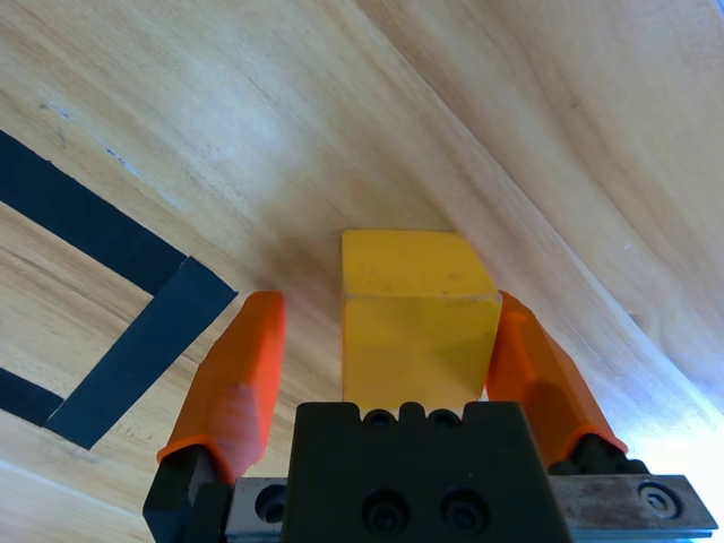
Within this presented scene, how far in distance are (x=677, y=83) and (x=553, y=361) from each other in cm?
8.7

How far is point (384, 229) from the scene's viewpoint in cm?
14.0

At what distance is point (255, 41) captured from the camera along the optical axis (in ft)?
0.368

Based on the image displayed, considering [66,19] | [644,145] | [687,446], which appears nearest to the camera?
[66,19]

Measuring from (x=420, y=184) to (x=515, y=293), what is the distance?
5.4 cm

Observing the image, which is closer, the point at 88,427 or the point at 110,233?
the point at 110,233

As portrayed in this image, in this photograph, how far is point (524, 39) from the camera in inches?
4.54

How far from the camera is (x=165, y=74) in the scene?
115 mm

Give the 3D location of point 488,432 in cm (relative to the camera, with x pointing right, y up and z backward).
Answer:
(2.2, -2.6, -7.6)

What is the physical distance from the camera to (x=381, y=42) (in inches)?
4.48

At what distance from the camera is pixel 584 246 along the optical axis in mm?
147

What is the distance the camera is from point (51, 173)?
0.125 meters

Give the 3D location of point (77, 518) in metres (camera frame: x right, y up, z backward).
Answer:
(-0.131, -0.110, -0.202)

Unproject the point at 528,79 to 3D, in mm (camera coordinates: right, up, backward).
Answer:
(46, 55, -120)

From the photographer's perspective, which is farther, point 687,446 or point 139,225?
point 687,446

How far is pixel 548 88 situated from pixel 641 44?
2.6 centimetres

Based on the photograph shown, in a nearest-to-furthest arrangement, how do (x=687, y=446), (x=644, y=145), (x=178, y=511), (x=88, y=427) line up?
(x=178, y=511) < (x=644, y=145) < (x=88, y=427) < (x=687, y=446)

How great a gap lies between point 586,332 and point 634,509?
0.329ft

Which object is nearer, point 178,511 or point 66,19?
point 178,511

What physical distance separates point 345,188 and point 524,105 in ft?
0.183

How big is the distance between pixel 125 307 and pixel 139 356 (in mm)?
21

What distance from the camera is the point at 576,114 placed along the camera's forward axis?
4.94 inches

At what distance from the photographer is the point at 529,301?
0.515 ft
